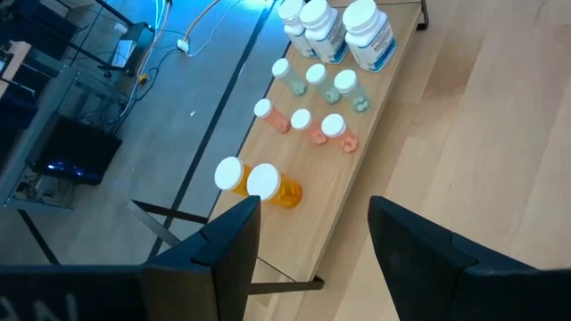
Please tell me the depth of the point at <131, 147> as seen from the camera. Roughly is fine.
242 centimeters
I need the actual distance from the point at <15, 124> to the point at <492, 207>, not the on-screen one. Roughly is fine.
309 centimeters
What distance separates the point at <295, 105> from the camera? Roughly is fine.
44 centimeters
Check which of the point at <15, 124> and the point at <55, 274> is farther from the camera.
The point at <15, 124>
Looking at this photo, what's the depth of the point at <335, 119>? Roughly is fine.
32 centimeters
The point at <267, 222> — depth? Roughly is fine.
40 centimeters
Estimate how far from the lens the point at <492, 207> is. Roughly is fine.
31 centimeters
